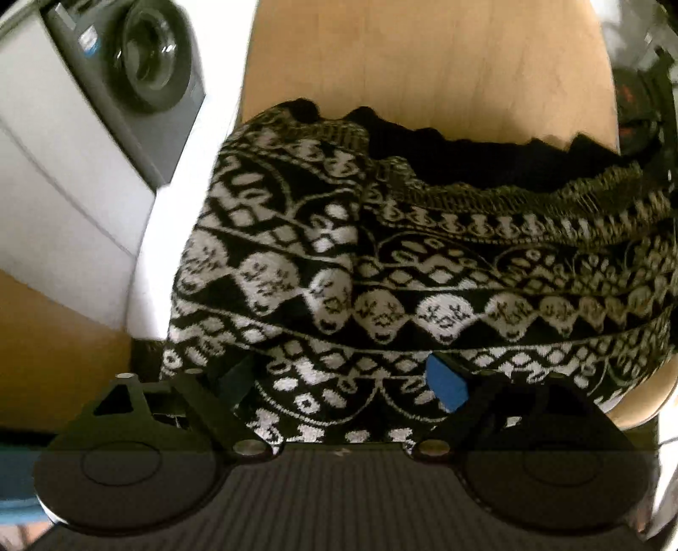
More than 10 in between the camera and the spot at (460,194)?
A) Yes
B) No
B
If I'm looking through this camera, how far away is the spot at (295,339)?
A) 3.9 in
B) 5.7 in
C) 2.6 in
B
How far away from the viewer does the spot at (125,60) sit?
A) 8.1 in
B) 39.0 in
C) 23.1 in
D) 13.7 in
C
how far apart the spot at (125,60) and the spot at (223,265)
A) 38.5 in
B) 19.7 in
A
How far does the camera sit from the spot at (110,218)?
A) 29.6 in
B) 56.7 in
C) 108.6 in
A
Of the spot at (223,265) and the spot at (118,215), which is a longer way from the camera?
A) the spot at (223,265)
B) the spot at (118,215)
B
